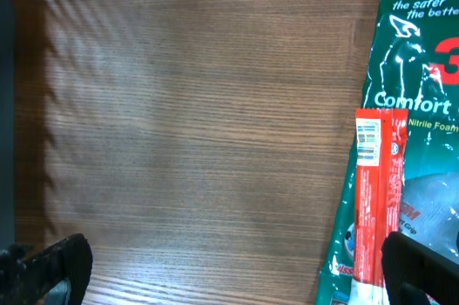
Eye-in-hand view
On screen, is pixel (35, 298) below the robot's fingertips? Yes.
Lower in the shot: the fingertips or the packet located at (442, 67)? The fingertips.
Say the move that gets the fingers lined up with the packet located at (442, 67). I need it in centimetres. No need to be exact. 13 cm to the right, 4 cm up.
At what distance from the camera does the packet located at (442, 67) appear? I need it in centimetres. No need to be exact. 18 cm.
